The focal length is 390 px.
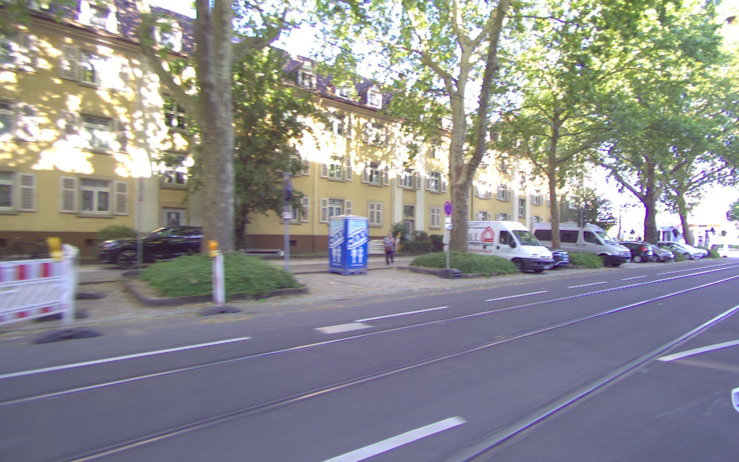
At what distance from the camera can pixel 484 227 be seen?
19.2m

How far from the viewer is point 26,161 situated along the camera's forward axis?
17.1 m

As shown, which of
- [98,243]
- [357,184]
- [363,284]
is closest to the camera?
[363,284]

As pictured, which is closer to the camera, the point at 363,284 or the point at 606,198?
the point at 363,284

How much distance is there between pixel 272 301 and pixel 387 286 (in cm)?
402

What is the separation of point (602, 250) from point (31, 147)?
29841 millimetres

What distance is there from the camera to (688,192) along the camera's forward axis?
151 ft

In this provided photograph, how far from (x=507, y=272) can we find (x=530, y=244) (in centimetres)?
224

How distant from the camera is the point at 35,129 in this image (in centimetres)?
1726

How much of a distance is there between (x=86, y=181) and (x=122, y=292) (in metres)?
12.2

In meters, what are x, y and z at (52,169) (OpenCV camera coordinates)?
(-14.21, -2.65, 17.64)

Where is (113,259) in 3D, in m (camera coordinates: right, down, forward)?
(-9.03, 0.96, 13.84)

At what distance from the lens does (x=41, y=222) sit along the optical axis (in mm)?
17415

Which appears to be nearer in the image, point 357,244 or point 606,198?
point 357,244

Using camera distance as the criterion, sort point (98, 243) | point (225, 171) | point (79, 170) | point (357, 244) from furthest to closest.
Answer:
point (79, 170), point (98, 243), point (357, 244), point (225, 171)

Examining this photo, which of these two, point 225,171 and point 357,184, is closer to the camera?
point 225,171

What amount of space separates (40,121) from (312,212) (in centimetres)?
1417

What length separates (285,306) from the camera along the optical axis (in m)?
8.79

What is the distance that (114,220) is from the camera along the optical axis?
19.1m

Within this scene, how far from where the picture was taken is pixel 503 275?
15.9 metres

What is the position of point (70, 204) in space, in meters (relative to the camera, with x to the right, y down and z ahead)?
(-13.70, -1.16, 18.00)

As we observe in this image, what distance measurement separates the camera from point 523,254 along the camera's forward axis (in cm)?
1744

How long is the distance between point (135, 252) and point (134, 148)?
26.0ft
